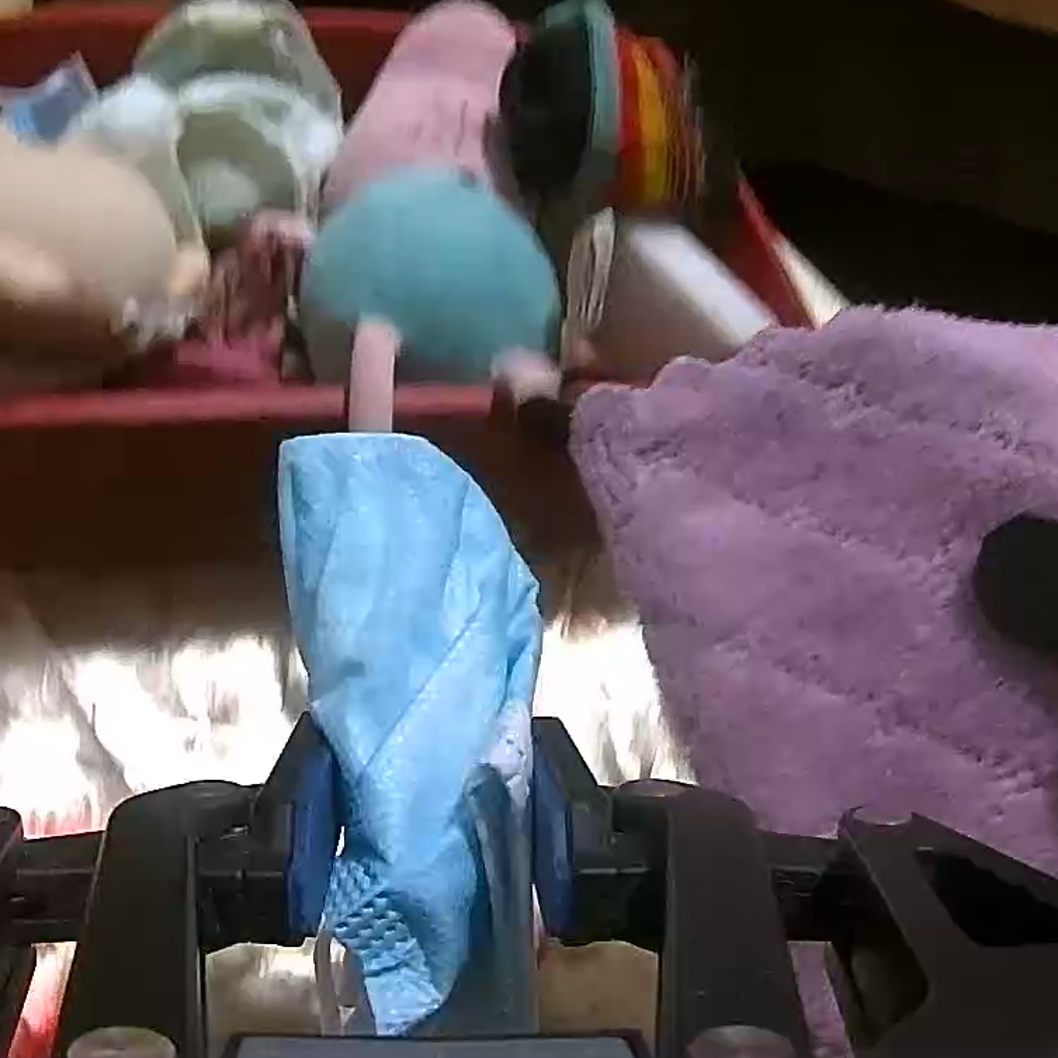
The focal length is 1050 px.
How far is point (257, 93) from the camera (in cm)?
32.2
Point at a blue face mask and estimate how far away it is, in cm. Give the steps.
Pixel: (405, 576)
Opposite edges: (326, 738), (528, 714)
Size in the image = sqrt((528 - 326)^2 + (738 - 714)^2) = 203 px
Actual size: about 2.8 cm
Distance = focal length * actual size / size in the image = 1050 * 2.8 / 203 = 14.5 cm
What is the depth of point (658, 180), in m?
0.320
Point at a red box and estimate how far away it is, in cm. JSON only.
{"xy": [92, 482], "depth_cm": 25.8}
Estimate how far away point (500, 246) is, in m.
0.273
